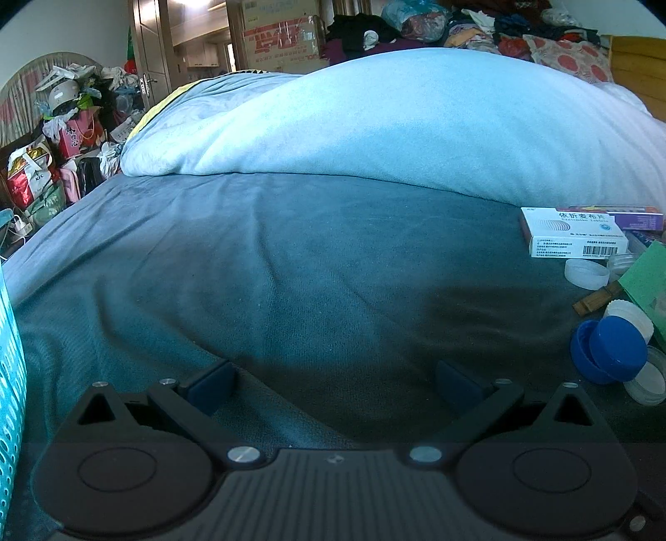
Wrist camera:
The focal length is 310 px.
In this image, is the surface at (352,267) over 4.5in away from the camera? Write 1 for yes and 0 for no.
1
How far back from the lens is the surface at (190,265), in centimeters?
around 23.9cm
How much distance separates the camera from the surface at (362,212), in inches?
around 11.4in
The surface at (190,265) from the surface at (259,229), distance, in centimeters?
around 7.3cm
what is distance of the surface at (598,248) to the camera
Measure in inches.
around 7.8in
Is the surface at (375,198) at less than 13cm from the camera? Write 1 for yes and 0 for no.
0
